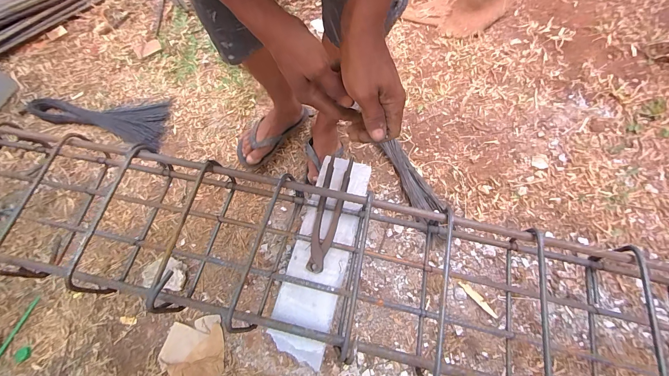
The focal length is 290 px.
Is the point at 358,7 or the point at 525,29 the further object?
the point at 525,29

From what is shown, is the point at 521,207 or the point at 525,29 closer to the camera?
the point at 521,207

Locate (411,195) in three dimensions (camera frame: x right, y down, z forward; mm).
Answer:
(195, 19, 737)

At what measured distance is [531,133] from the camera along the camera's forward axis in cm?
81.5

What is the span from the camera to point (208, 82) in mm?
931

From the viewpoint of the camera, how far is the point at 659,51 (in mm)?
840

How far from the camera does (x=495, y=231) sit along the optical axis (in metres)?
0.451

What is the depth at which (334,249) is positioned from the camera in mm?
517

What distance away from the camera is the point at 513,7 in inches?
36.63

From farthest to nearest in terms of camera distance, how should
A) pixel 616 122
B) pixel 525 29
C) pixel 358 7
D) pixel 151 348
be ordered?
pixel 525 29
pixel 616 122
pixel 151 348
pixel 358 7

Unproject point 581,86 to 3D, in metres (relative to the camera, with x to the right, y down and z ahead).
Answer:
(0.691, -0.285, 0.821)

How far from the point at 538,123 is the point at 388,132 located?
0.715 meters

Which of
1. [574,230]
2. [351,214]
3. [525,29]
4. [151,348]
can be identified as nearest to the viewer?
[351,214]

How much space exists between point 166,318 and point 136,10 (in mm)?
1016

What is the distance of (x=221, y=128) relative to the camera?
862mm

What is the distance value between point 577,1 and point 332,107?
3.464ft

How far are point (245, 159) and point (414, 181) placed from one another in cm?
44.0

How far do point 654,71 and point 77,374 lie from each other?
162.6cm

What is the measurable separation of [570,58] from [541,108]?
0.182 m

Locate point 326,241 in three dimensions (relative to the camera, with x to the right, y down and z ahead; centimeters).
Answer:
(-1.4, 9.4, 51.6)

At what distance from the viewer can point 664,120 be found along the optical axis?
2.550 ft

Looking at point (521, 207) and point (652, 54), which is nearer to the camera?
point (521, 207)

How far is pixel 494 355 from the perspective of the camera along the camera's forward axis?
62.1cm
